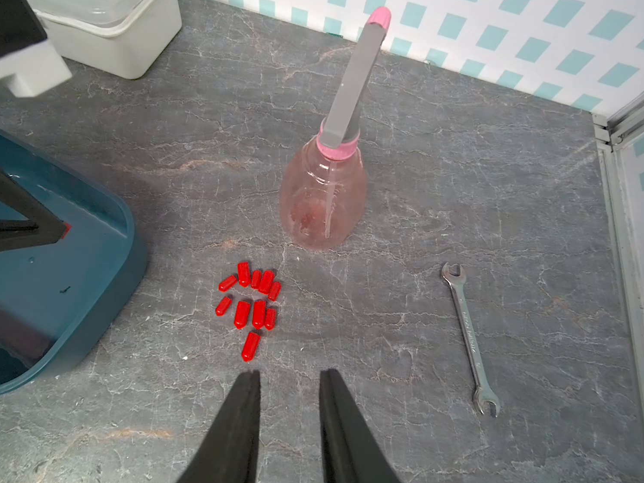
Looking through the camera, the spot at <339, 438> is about 0.069 meters away.
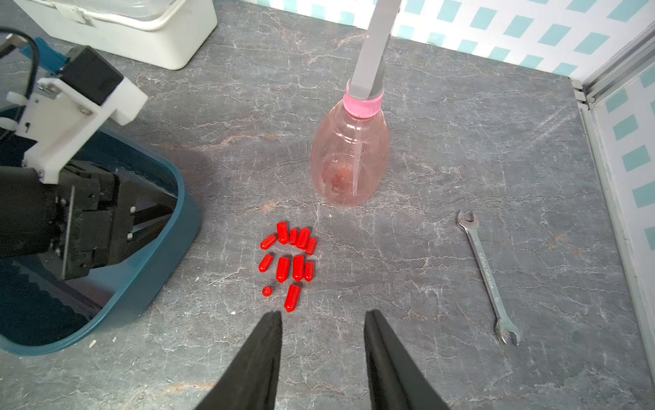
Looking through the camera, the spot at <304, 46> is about 0.412 meters away.
